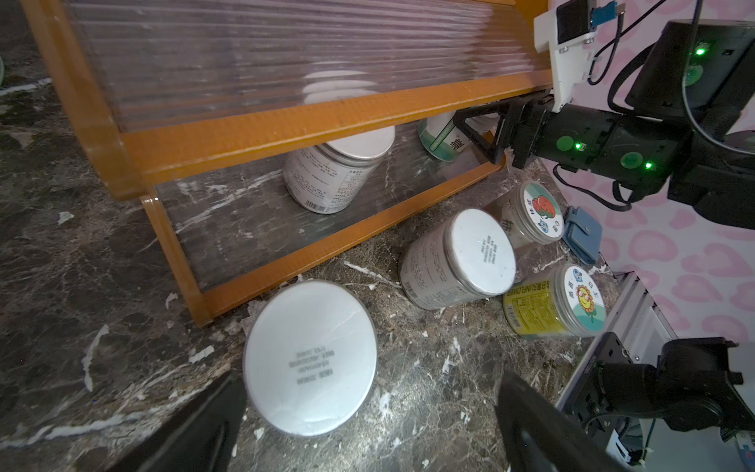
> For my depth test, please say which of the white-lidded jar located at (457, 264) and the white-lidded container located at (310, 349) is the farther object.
the white-lidded jar
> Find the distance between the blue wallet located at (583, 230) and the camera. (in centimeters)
52.1 centimeters
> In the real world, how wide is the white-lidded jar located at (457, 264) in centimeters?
7.9 centimeters
